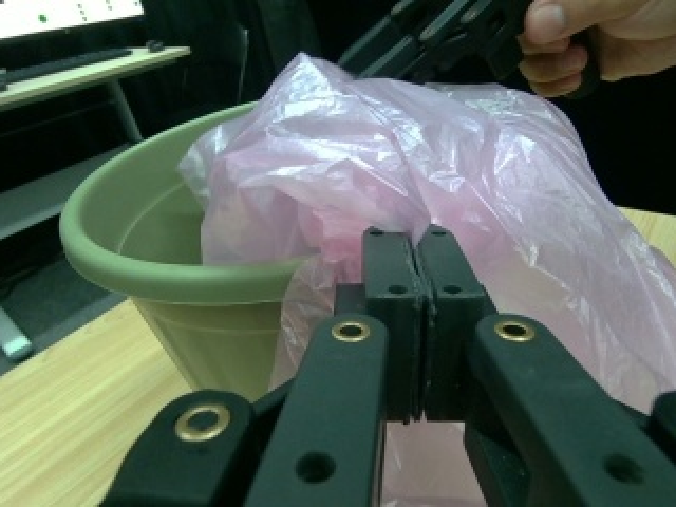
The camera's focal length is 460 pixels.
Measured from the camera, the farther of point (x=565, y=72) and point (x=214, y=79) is point (x=214, y=79).
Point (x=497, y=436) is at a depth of 7cm.
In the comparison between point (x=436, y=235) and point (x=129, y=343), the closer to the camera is point (x=436, y=235).
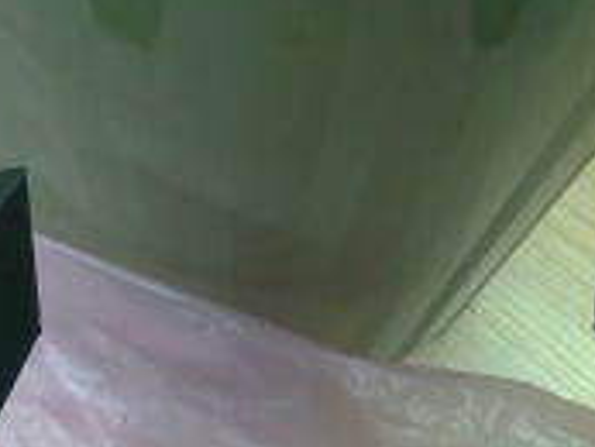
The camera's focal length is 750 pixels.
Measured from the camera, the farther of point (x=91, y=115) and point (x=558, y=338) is point (x=558, y=338).
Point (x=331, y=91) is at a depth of 10cm.
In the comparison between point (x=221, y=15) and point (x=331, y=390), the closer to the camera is point (x=221, y=15).
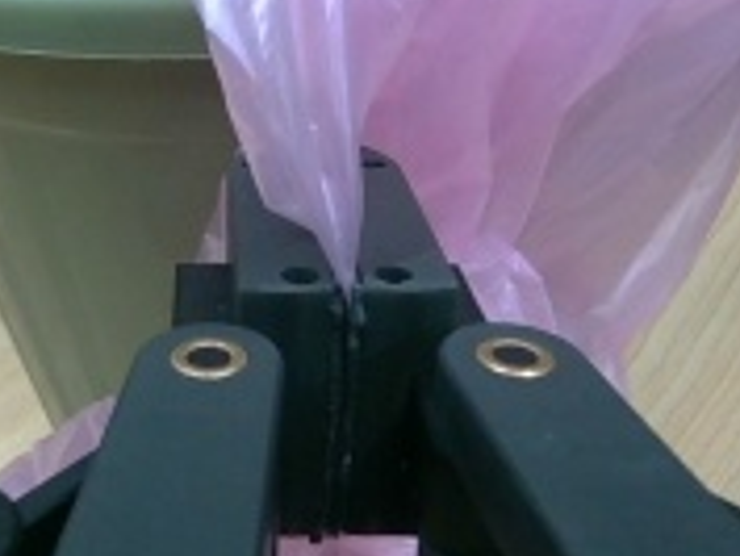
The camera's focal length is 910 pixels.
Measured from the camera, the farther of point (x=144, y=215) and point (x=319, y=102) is point (x=144, y=215).
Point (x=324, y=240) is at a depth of 9cm.
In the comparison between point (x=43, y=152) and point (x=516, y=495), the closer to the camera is point (x=516, y=495).
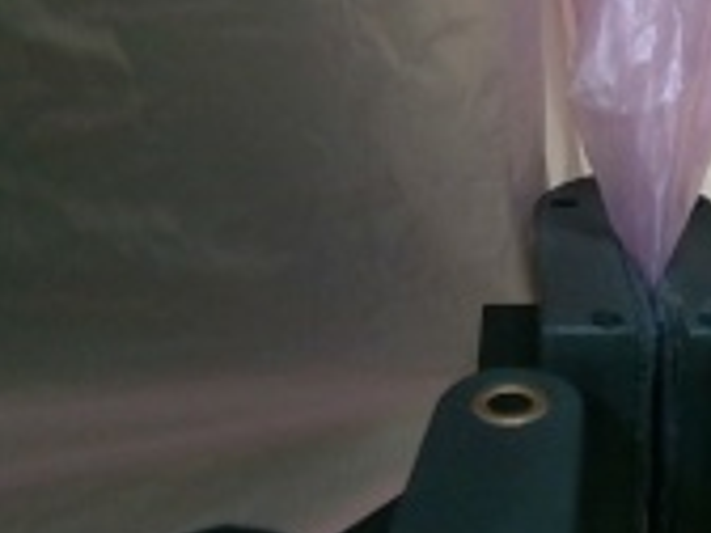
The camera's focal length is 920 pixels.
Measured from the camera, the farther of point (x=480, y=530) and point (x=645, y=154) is point (x=645, y=154).
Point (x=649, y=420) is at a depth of 8cm.
